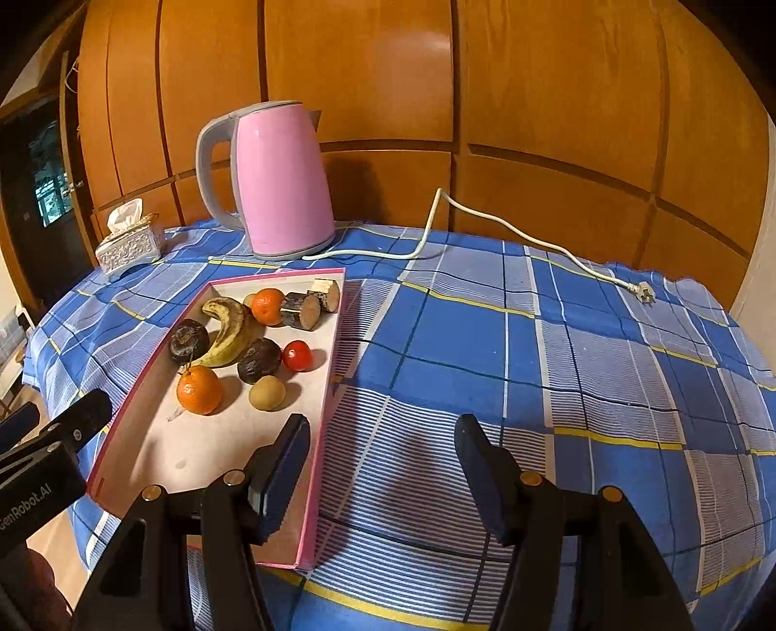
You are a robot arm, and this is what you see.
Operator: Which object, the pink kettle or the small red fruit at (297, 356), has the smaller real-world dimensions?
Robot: The small red fruit.
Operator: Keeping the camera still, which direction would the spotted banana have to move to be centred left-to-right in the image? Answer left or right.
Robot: Right.
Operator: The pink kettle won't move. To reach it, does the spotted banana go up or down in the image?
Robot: Up.
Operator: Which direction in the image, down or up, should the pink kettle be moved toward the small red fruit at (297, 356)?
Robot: Down.
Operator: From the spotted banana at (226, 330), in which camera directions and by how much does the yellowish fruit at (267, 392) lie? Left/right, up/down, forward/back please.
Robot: 6.6 cm right; 4.8 cm down; 5.3 cm back.
